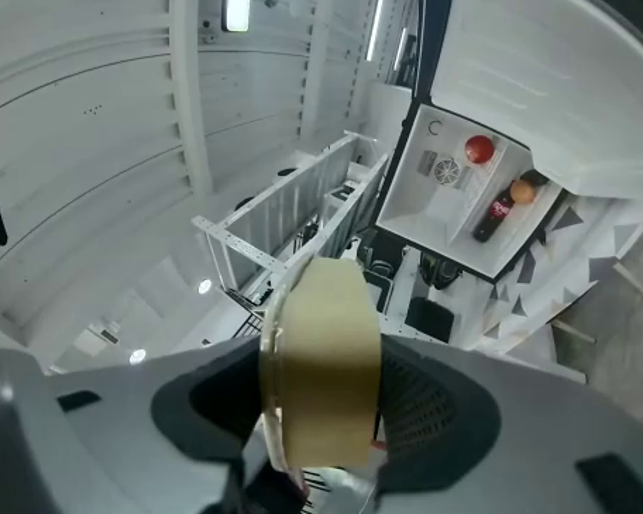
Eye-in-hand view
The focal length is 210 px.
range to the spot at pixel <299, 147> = 300.7 centimetres
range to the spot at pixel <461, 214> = 58.3 centimetres
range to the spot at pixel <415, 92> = 33.7 centimetres
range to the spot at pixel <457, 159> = 58.2 centimetres
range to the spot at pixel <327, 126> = 344.7 centimetres
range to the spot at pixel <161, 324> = 210.5 centimetres
